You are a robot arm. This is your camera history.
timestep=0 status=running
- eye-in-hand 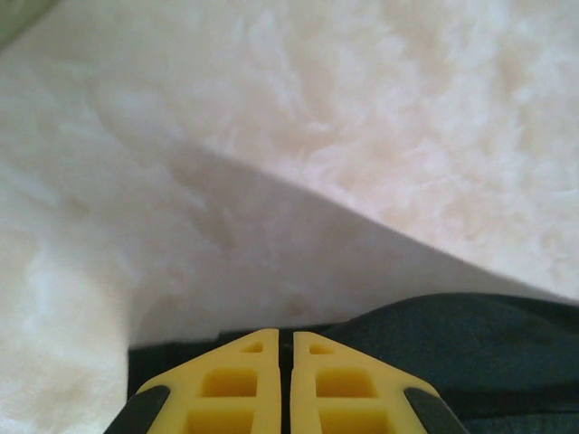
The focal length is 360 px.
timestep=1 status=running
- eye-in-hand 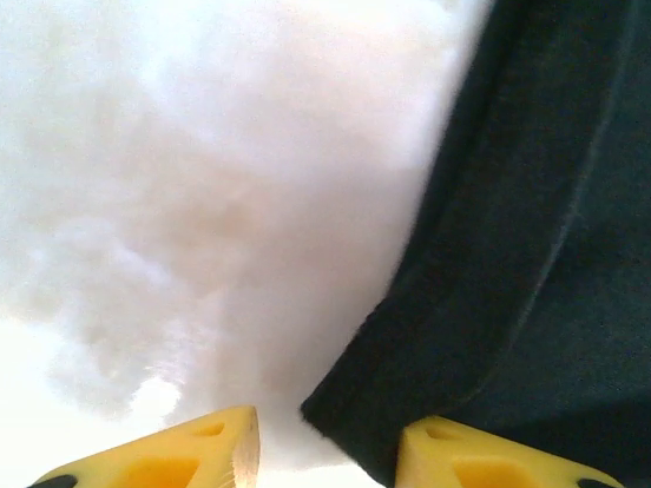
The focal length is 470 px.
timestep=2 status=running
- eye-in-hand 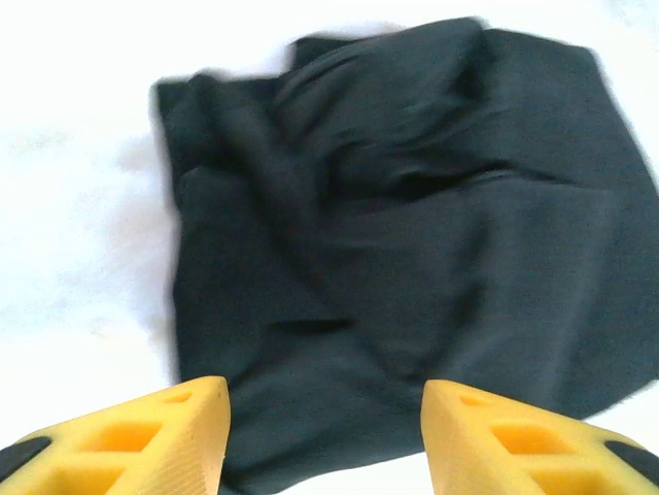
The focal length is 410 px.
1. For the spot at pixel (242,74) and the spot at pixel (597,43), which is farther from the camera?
The spot at pixel (597,43)
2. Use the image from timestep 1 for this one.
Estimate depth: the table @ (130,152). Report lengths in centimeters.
Approx. 10.3 centimeters
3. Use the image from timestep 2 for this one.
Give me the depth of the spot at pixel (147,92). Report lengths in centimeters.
Approx. 20.1 centimeters
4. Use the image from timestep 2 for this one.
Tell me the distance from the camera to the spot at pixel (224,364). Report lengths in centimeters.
Approx. 16.8 centimeters
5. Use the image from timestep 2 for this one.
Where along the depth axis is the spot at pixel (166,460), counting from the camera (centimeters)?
Approx. 6.0 centimeters
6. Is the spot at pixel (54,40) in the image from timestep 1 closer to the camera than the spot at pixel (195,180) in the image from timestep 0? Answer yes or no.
Yes
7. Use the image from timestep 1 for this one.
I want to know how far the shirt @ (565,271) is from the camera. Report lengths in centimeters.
Approx. 10.3 centimeters
